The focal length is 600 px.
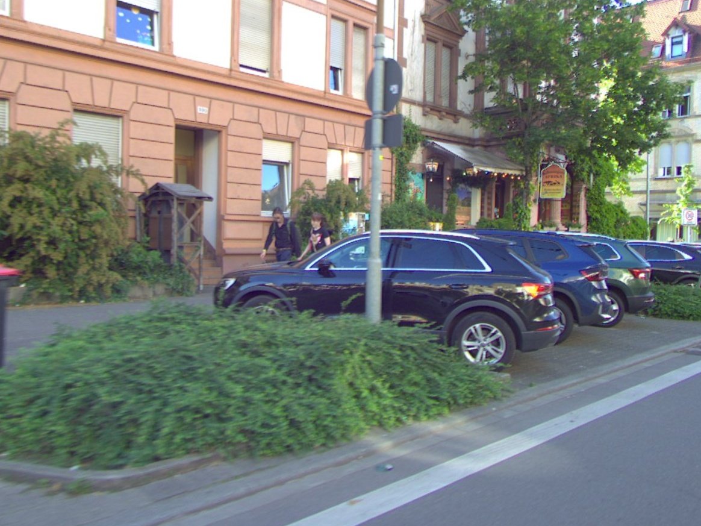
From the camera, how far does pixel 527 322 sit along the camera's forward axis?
276 inches

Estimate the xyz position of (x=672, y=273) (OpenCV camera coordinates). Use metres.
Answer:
(7.35, 0.20, 14.75)

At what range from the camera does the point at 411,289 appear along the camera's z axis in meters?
7.12

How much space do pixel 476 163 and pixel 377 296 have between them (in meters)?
12.7

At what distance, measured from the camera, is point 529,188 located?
20.4 meters

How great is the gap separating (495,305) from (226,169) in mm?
8658

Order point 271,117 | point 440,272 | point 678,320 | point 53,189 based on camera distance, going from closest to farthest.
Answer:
1. point 440,272
2. point 53,189
3. point 678,320
4. point 271,117

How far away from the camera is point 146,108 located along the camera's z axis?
1240 cm

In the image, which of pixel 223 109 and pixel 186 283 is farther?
pixel 223 109

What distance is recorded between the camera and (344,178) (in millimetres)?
17177

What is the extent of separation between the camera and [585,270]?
9.06 m

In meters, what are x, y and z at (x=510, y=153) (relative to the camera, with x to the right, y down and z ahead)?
(4.86, -3.25, 18.92)

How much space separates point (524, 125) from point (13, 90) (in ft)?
53.1

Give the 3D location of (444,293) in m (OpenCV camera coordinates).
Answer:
(1.05, 0.33, 7.04)

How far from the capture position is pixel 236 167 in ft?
46.7

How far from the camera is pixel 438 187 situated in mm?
20823

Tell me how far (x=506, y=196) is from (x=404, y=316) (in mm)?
17518

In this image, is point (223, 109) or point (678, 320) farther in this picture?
point (223, 109)

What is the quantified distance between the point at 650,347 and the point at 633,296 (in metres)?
2.21

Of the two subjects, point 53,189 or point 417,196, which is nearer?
point 53,189

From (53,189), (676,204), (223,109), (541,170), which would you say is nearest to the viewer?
(53,189)

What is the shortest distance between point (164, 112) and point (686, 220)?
34109mm

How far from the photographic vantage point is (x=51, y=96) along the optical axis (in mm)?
10901
